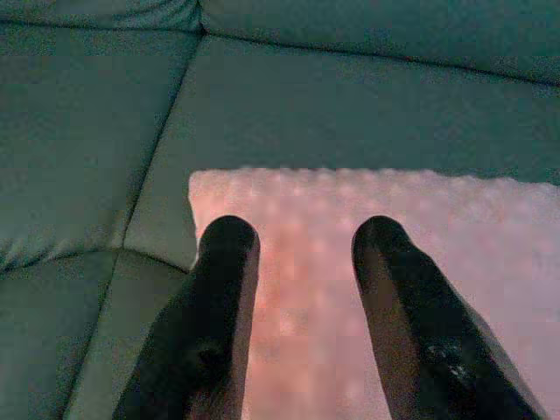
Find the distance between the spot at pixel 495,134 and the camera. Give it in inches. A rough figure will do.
The camera is 13 inches from the spot at pixel 495,134.

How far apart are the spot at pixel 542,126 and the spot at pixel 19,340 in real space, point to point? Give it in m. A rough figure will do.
Around 0.47 meters.

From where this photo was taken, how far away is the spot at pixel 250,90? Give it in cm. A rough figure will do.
The depth is 36 centimeters.

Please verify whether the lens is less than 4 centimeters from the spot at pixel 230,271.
No.

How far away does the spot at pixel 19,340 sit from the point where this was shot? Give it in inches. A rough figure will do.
Around 9 inches.

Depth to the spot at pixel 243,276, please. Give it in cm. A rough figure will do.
The depth is 7 centimeters.

